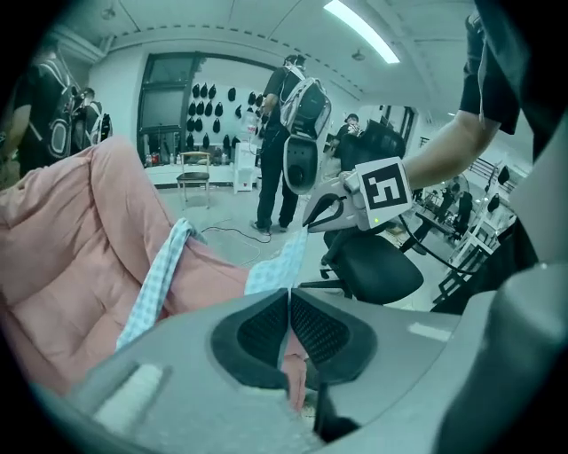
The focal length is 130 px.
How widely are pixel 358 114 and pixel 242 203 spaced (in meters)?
3.898

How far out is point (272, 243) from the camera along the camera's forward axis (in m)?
1.296

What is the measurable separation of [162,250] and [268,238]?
3.782ft

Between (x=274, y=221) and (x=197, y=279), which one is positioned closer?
(x=197, y=279)

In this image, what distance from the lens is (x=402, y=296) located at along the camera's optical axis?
0.460 metres

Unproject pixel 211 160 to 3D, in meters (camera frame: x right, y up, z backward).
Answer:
(-1.465, 1.208, -2.286)

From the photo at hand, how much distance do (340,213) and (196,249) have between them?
308 millimetres

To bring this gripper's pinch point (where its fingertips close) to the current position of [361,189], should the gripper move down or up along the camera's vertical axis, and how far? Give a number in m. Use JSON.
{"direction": "up", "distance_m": 0.101}

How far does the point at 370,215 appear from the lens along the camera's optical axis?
0.175 meters

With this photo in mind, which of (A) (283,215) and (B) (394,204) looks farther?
(A) (283,215)

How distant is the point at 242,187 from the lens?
230.4 cm

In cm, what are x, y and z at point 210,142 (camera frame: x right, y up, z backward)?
(-150.2, 157.6, -221.9)

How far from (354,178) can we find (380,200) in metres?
0.051

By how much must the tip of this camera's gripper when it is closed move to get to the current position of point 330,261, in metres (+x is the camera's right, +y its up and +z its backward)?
(0.209, -0.142, -0.519)

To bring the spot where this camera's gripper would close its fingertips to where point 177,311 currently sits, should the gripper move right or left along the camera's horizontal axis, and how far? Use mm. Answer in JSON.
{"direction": "left", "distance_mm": 233}

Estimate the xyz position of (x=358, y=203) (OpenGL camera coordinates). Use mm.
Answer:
(116, 30, -202)

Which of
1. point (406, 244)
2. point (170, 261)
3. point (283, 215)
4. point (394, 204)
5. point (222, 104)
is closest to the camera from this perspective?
point (394, 204)

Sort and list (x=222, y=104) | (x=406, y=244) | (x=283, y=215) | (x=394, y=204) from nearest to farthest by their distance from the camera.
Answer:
(x=394, y=204) → (x=406, y=244) → (x=283, y=215) → (x=222, y=104)

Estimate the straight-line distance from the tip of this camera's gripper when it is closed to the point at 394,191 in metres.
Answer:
0.166

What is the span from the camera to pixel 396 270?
20.69 inches

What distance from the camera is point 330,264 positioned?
2.107ft

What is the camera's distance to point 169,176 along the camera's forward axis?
1923mm

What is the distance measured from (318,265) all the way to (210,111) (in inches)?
122.90

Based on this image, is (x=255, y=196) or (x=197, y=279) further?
(x=255, y=196)

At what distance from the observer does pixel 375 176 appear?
0.160 metres

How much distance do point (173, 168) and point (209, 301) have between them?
277.8cm

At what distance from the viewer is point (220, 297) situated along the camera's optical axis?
0.711 ft
